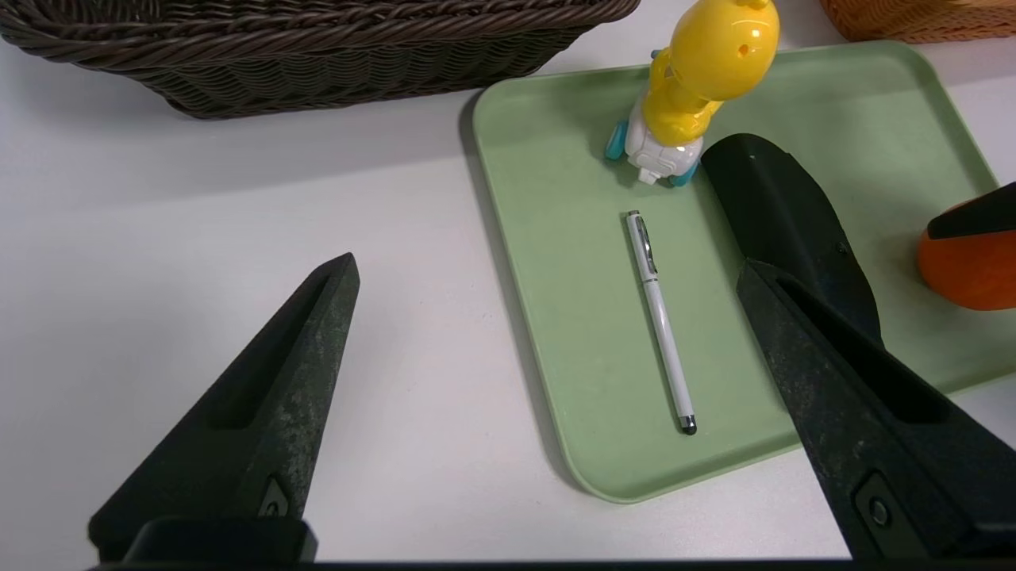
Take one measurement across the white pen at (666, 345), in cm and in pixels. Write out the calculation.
Physical size ~ 13.8 cm
Edge pixels: (632, 211), (689, 435)
Apparent size = sqrt((689 - 632)**2 + (435 - 211)**2) = 231 px
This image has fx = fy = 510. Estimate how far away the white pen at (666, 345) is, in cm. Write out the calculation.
Depth = focal length * physical size / apparent size = 510 * 13.8 / 231 = 30.5 cm
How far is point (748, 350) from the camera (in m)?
0.32
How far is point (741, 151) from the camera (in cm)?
31.8
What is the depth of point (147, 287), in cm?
27.1
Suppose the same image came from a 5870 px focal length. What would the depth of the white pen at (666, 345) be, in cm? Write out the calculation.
Depth = focal length * physical size / apparent size = 5870 * 13.8 / 231 = 350.7 cm
